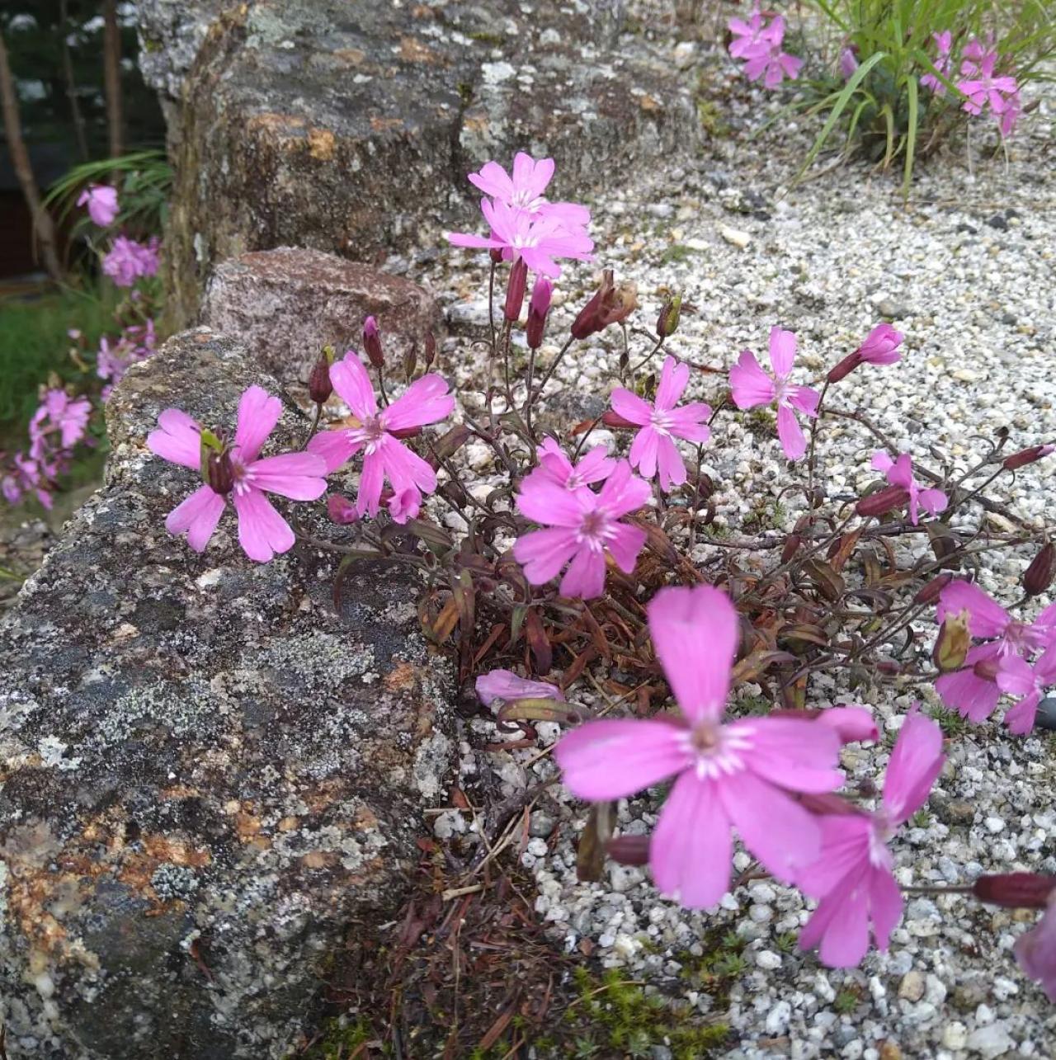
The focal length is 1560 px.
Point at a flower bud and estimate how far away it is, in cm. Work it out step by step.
Position in the image: (538, 312)
Endpoints: (531, 349), (544, 275)
Span in pixels = sqrt((544 - 531)**2 + (349 - 275)**2) = 75 px
True span ~ 1.9 cm
Distance = focal length * true span / span in pixels = 1560 * 1.9 / 75 = 39.5 cm
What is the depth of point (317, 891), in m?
0.365
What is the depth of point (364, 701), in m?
0.397
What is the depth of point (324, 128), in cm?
55.4
